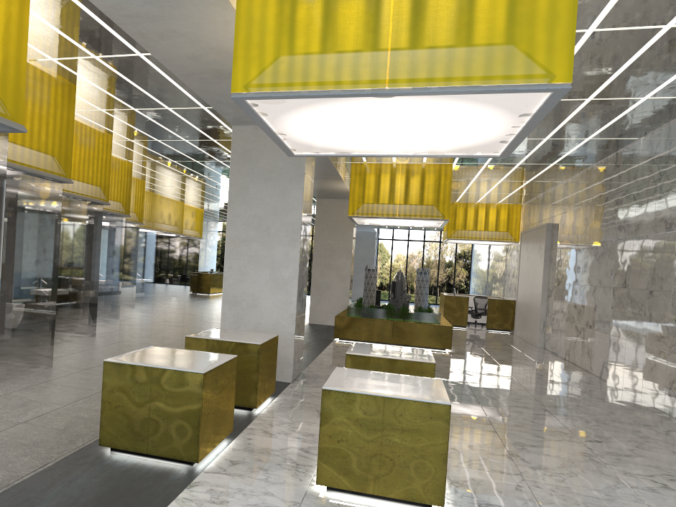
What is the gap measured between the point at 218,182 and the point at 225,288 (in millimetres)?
14651

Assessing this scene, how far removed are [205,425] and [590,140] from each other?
13.1 metres

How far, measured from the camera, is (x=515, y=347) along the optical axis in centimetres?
2394

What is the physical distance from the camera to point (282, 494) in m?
6.51

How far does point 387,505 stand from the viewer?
6627 mm

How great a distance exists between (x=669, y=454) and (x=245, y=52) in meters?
8.66

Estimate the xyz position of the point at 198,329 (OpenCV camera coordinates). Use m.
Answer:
(-4.78, 2.64, 20.86)

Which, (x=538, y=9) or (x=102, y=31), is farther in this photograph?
(x=102, y=31)

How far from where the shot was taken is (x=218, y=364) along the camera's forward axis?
7449 millimetres

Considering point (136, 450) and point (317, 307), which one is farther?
point (317, 307)

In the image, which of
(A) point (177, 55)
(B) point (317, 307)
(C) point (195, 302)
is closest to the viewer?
(A) point (177, 55)

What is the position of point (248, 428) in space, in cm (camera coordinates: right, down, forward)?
(-130, 258, 892)

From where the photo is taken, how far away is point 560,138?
16509mm

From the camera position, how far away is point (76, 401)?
9204 millimetres

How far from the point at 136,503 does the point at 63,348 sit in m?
9.63

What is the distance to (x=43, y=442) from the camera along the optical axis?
704 cm

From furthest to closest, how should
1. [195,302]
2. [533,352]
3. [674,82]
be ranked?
[195,302]
[533,352]
[674,82]

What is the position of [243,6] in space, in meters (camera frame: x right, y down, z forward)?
(-0.95, -2.53, 6.29)

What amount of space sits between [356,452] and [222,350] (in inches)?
151

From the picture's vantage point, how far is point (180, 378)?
6.85 meters

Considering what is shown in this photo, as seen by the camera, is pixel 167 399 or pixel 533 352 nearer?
pixel 167 399

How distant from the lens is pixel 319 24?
621 centimetres

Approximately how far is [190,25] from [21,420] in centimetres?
582
